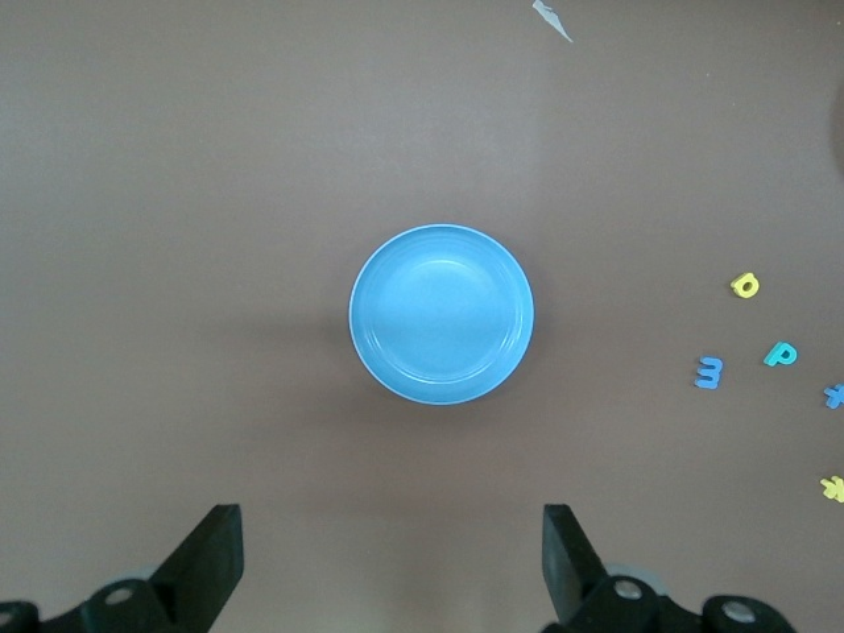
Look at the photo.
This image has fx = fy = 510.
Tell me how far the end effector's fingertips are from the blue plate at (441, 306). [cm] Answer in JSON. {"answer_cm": 40.6}
